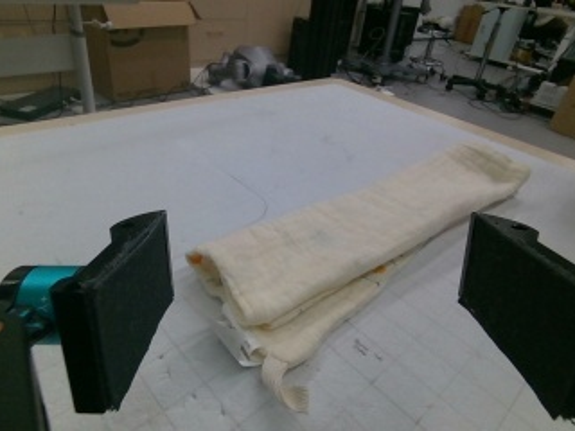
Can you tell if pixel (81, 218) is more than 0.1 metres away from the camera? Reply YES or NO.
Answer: YES
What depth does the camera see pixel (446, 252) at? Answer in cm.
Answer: Around 27.4 centimetres.
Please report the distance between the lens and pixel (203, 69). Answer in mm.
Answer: That's 2698 millimetres.
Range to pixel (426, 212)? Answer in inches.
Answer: That's 10.6 inches.
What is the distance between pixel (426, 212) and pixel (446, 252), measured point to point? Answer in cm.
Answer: Estimated: 3.2 centimetres.
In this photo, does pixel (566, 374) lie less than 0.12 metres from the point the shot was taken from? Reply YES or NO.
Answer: YES
